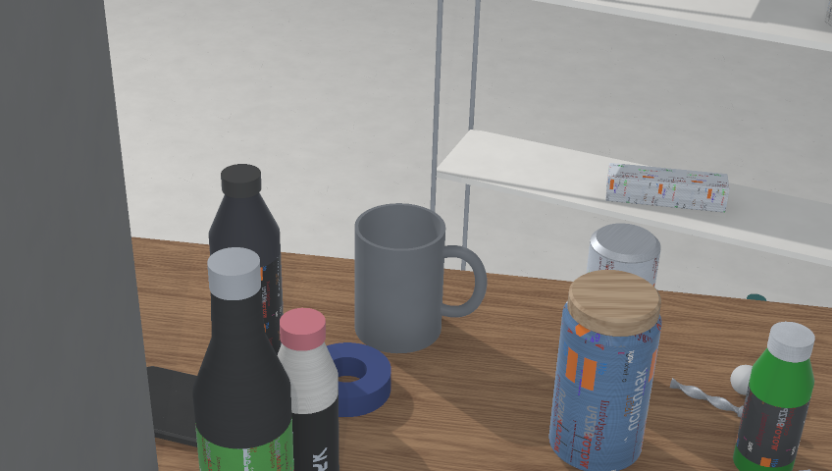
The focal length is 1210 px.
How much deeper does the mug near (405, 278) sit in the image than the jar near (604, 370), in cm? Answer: How much farther the mug near (405, 278) is than the jar near (604, 370) from the camera: 13.4cm.
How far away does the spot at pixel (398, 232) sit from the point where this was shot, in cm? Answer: The spot at pixel (398, 232) sits 102.6cm from the camera.
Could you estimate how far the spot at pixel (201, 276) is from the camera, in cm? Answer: The picture puts the spot at pixel (201, 276) at a depth of 109.5cm.
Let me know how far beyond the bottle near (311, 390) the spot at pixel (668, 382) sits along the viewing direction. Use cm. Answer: The distance from the camera to the spot at pixel (668, 382) minus the distance to the bottle near (311, 390) comes out to 18.6cm.
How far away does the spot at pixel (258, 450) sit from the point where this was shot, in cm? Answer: The z-distance from the camera to the spot at pixel (258, 450) is 73.7cm.
